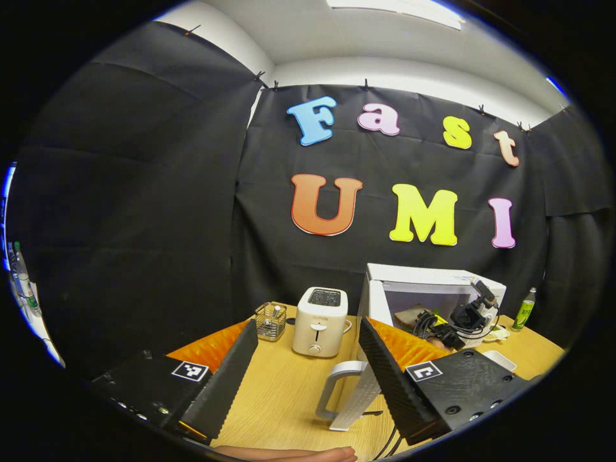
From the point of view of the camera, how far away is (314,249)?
854 millimetres

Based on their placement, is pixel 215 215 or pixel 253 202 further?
pixel 253 202

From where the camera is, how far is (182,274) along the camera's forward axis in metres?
0.660

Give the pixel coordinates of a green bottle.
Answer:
(525, 308)

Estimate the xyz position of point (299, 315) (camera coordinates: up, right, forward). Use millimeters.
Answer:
(-219, -20, 434)

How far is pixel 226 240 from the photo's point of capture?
83.6 centimetres

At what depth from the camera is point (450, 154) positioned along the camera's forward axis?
787 mm

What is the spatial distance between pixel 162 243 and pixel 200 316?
38.3cm

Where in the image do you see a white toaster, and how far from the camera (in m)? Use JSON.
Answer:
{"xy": [319, 312], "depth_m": 0.425}

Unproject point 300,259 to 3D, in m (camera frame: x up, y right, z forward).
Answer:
(-0.137, -0.031, 0.857)

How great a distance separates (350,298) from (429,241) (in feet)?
1.461

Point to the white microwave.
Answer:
(434, 278)

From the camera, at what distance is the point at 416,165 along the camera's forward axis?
2.710ft

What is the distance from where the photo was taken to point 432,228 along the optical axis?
2.574ft

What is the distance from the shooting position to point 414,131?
83.1cm

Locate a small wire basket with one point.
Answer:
(270, 319)

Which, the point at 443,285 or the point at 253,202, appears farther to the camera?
the point at 253,202

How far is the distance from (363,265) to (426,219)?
0.364m

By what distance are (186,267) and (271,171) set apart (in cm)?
59.6

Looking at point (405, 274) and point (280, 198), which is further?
point (280, 198)

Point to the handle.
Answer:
[330,392]

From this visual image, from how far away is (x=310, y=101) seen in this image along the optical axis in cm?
91.7

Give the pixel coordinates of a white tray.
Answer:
(499, 359)
